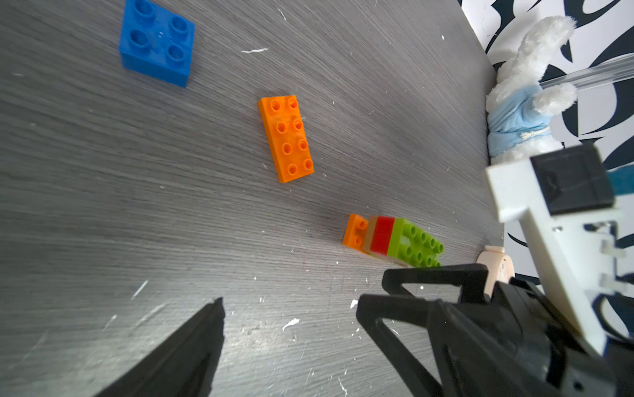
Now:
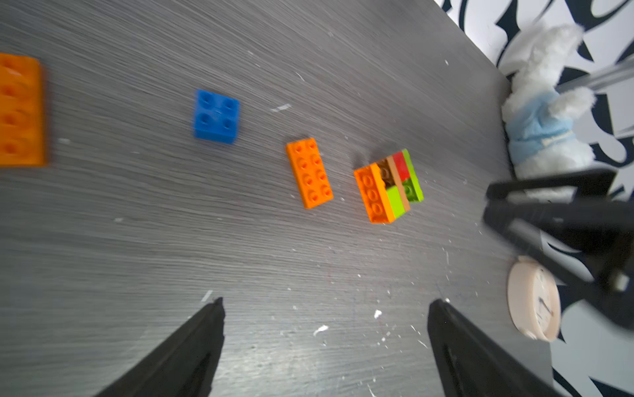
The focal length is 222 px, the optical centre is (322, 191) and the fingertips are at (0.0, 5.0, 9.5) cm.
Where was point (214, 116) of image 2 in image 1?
[153, 37]
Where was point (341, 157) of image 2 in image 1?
[326, 125]
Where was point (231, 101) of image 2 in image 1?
[182, 21]
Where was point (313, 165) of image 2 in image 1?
[293, 130]
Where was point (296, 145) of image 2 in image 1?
[273, 102]
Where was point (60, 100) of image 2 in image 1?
out of view
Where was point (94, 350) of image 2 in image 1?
out of view
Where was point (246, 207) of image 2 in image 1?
[202, 175]
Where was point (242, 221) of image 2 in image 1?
[196, 193]
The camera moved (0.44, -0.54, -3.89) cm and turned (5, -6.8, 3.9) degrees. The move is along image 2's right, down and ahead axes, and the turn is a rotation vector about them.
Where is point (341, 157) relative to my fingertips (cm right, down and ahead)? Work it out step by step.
Same point in image 1: (326, 125)
Lens distortion: small, but non-square pixels can throw off triangulation
Depth: about 26.5 cm
Right of the camera: about 2.3 cm
Down from the camera: about -3.8 cm
From the fingertips = (right, down, depth) - fingertips = (2.3, -3.8, 26.5) - (0.0, 5.0, 9.5) = (2.3, -8.8, 17.0) cm
Between the fingers? no
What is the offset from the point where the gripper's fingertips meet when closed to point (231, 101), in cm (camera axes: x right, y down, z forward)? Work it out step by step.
Same point in image 1: (182, 21)
Lens distortion: small
Corrected for the turn = (182, 21) rotated by (-5, 6.8, -3.9) degrees = (214, 67)
Shift in y = 67 - 101 = -34 px
Pixels from centre = 67 - 191 = -124 px
Depth = (focal length * move down - pixels from centre * move ahead) / shift = (222 * (-0.54) - (-124) * (-3.89)) / (-34) = (-119.88 - 482.36) / (-34) = -602.24 / (-34) = 17.7 cm
Right of the camera: about -7.3 cm
Down from the camera: about -6.7 cm
From the fingertips = (right, down, depth) - fingertips = (-7.3, -6.7, 17.7) - (0.0, 5.0, 9.5) = (-7.3, -11.7, 8.2) cm
Between the fingers? no
